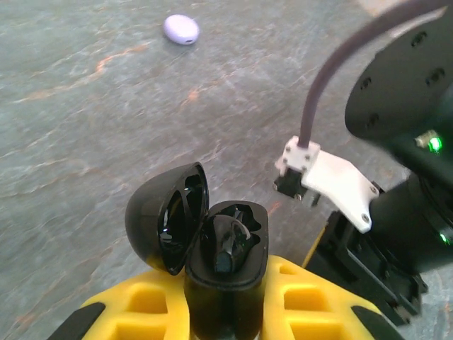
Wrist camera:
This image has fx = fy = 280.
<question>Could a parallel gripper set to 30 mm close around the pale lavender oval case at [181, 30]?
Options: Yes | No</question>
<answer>No</answer>
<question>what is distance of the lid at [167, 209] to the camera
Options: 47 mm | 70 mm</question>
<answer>70 mm</answer>
